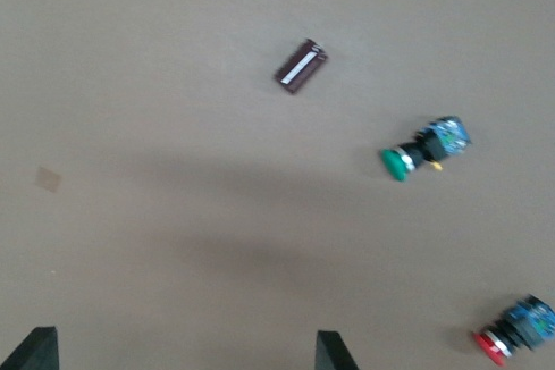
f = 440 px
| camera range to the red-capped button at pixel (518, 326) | 45 cm |
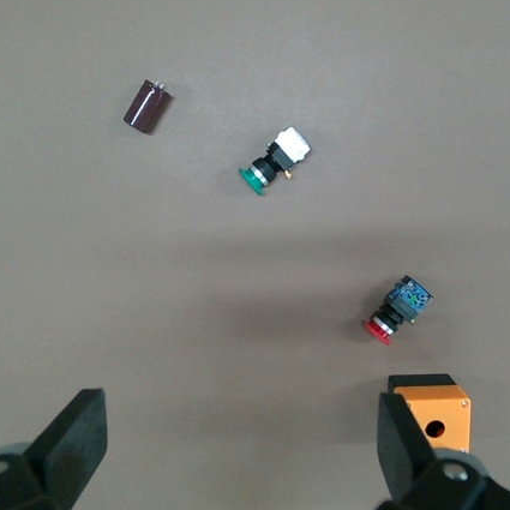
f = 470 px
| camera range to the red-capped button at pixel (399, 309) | 52 cm |
